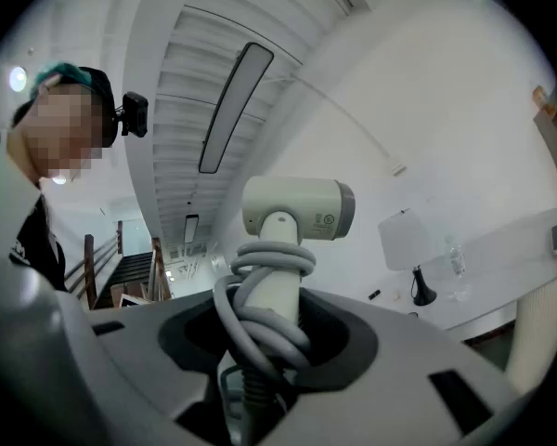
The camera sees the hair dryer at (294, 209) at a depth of 142 millimeters.
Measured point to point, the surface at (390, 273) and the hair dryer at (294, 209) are 1001 millimeters apart.
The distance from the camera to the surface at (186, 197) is 2161 millimeters.
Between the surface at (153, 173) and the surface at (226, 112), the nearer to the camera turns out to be the surface at (226, 112).
